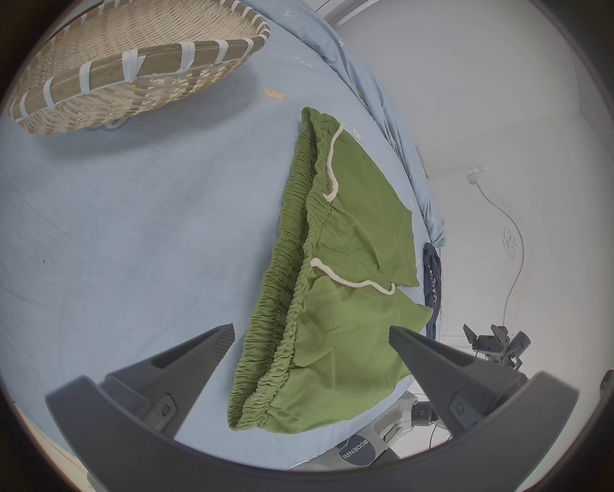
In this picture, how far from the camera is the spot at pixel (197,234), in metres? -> 0.111 m
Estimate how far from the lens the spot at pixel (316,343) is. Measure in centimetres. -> 14.7 cm
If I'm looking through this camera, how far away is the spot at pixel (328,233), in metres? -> 0.178 m
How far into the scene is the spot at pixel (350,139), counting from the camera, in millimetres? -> 254 mm
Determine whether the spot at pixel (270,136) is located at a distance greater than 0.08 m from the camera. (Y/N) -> Y
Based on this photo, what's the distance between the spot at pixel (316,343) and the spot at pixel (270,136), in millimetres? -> 229 mm
